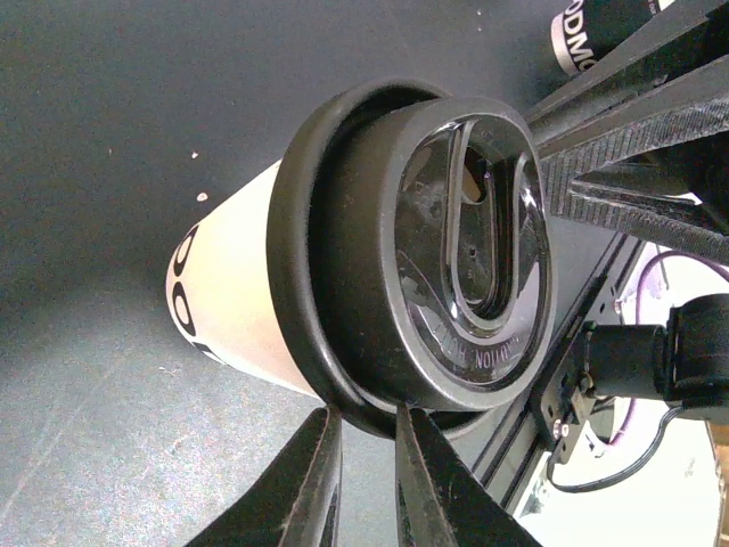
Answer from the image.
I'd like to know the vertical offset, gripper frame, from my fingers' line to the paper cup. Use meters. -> 0.016 meters up
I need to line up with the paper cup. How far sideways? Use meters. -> 0.040 meters to the left
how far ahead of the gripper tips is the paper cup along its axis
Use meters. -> approximately 0.033 meters
